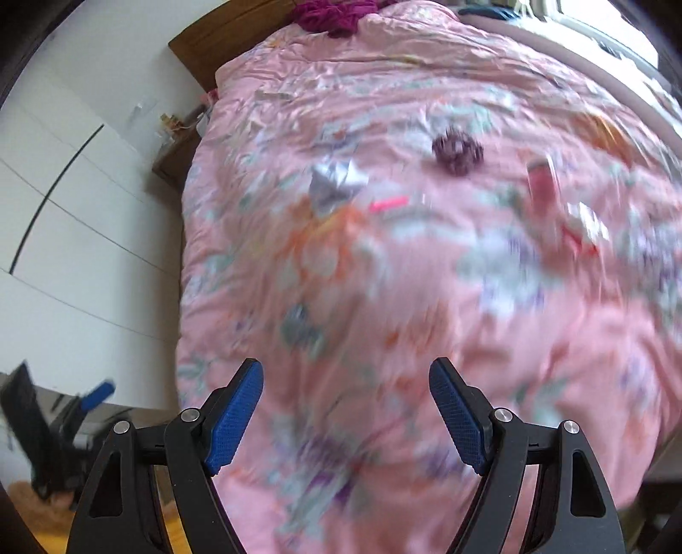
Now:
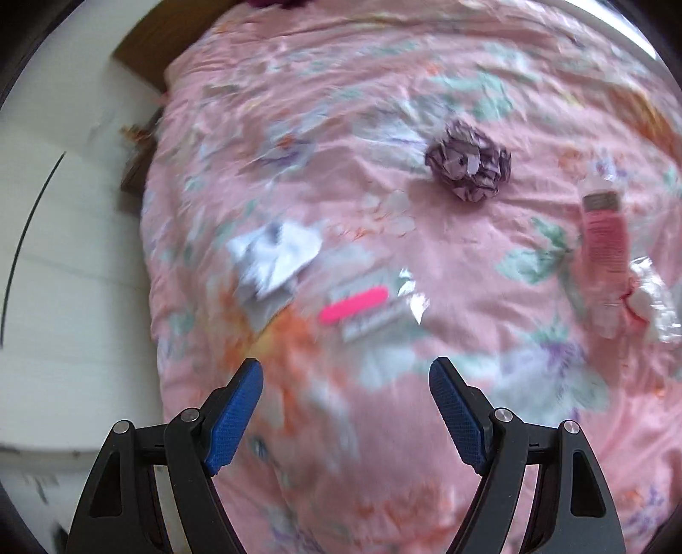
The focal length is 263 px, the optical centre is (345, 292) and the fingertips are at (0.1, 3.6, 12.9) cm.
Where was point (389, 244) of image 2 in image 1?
[409, 185]
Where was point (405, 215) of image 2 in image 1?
[419, 173]
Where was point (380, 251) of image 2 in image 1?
[404, 186]
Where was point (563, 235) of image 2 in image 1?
[516, 191]
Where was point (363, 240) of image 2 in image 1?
[394, 181]
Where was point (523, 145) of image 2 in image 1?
[495, 147]
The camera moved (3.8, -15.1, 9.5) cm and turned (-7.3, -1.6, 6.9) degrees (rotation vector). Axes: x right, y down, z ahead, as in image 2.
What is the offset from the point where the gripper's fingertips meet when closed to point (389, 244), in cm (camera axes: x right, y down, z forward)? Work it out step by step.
Match in image 1: (409, 185)
Lens distortion: too large to triangulate
Depth by eye ≈ 19.3 cm
Right of the camera = (x - centre x) × depth / focal length = (389 - 345) × 19.3 / 263 = 3.2 cm
Down from the camera = (y - centre y) × depth / focal length = (244 - 292) × 19.3 / 263 = -3.5 cm
From the fingertips = (right, down, depth) - fingertips = (3.2, -3.5, 19.3) - (0.1, 3.6, 12.9) = (3.1, -7.1, 6.4) cm
Between the fingers? no
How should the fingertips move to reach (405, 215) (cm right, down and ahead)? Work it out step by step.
Match in image 1: (419, 173)
Lens distortion: too large to triangulate
Depth by eye ≈ 20.3 cm
Right of the camera ≈ 4.9 cm
Down from the camera ≈ -6.3 cm
From the fingertips = (right, down, depth) - fingertips = (4.9, -6.3, 20.3) - (0.1, 3.6, 12.9) = (4.8, -9.9, 7.4) cm
Between the fingers? no
